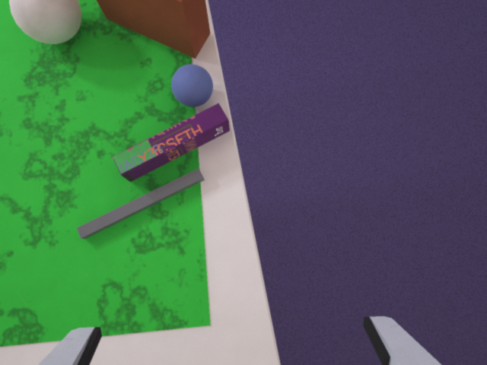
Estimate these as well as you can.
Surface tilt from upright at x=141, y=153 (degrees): 90°
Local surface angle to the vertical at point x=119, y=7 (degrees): 0°
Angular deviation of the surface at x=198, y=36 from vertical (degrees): 0°
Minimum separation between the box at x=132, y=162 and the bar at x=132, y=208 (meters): 0.021 metres
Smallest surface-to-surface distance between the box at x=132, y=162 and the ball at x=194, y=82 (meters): 0.013 metres
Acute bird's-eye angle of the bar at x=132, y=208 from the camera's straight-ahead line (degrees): 64°
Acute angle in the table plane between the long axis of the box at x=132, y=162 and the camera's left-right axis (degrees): 29°
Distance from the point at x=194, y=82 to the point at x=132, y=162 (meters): 0.098 metres
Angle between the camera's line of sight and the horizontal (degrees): 77°
